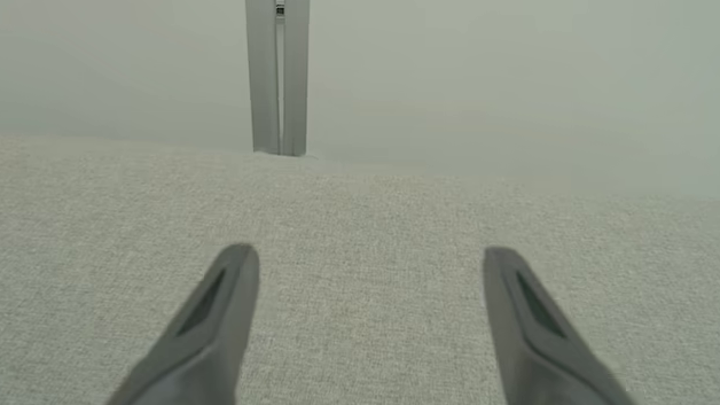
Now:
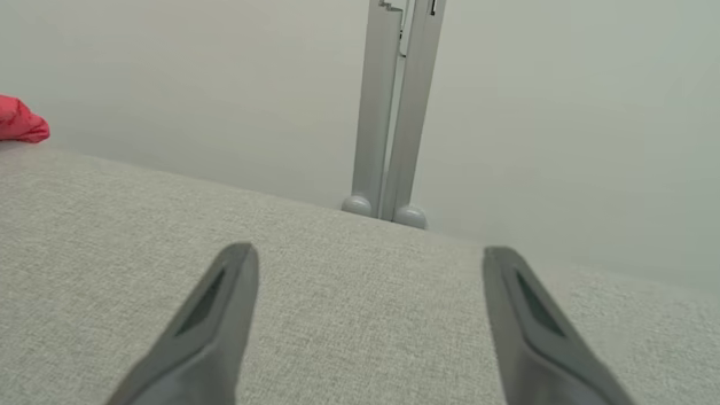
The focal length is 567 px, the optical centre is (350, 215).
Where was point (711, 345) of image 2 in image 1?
[514, 200]
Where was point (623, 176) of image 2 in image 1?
[476, 103]
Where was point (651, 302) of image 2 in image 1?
[476, 179]
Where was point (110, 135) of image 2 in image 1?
[19, 121]
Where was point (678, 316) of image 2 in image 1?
[494, 185]
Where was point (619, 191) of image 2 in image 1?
[476, 116]
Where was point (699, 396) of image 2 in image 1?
[497, 227]
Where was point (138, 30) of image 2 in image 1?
[33, 17]
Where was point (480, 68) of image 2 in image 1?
[348, 22]
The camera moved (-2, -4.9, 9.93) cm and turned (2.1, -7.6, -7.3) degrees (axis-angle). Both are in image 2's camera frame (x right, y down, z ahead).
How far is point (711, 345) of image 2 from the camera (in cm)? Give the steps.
Same point in image 1: (514, 200)
Lens distortion: small
Without the rotation = (514, 200) rotated by (-2.1, 7.6, 7.3) degrees = (598, 247)
Shift in x = 598 - 711 = -113 px
Pixels from centre = 598 - 350 = 248 px
Depth = (focal length * move right - pixels from centre * move ahead) / shift = (567 * (-2) - 248 * 9.93) / (-113) = (-1134 - 2462.64) / (-113) = -3596.64 / (-113) = 31.8 cm
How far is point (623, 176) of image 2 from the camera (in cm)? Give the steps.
Same point in image 1: (476, 103)
Lens distortion: small
Without the rotation = (476, 103) rotated by (-2.1, 7.6, 7.3) degrees = (569, 143)
Shift in x = 569 - 623 = -54 px
Pixels from centre = 569 - 350 = 219 px
Depth = (focal length * move right - pixels from centre * move ahead) / shift = (567 * (-2) - 219 * 9.93) / (-54) = (-1134 - 2174.67) / (-54) = -3308.67 / (-54) = 61.3 cm
